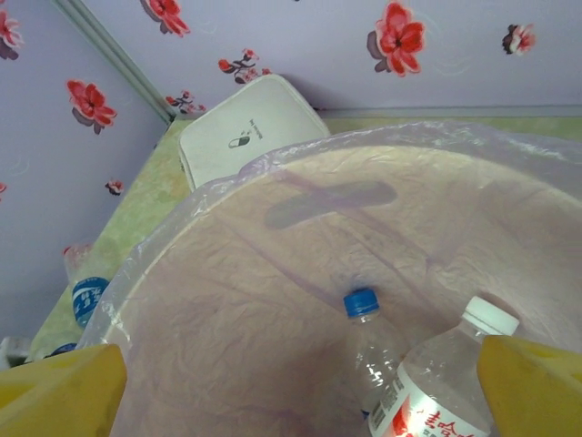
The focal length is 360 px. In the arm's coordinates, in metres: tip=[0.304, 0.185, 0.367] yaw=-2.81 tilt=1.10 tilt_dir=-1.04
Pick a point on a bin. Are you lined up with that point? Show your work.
Bin: at (274, 301)
Where the gripper would land, going straight down: (404, 425)
Offset right in the image ≈ -0.087 m
Offset up in the image ≈ 0.094 m
Image right, in the arm's axes = (cos(yaw), sin(yaw)) = (cos(-2.81), sin(-2.81)) = (-0.946, -0.326)
Image up, in the arm's axes = (-sin(yaw), cos(yaw)) = (0.326, -0.946)
Move = offset right × image right + offset up × image up = -0.087 × (-0.946, -0.326) + 0.094 × (0.326, -0.946) = (0.113, -0.061) m
Goal = tip + move = (0.304, 0.185) + (0.113, -0.061) = (0.417, 0.124) m
Length of the move = √(0.113² + (-0.061)²) = 0.128 m
Lined up (within 0.02 m)? 0.128 ≥ 0.02, so no
